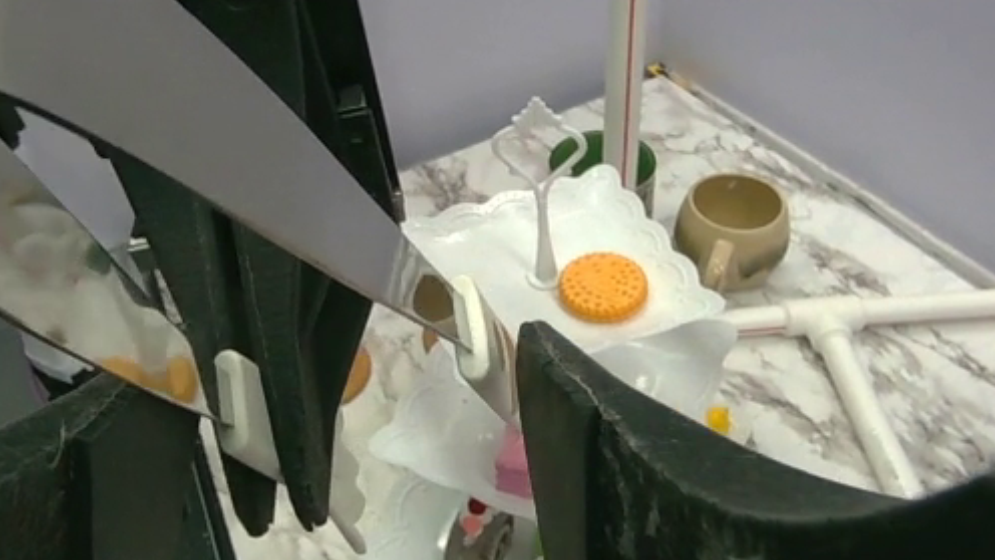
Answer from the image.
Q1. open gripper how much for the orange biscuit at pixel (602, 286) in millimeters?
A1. 47 mm

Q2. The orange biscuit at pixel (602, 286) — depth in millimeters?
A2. 439 mm

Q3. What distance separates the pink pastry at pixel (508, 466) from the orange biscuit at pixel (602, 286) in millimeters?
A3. 131 mm

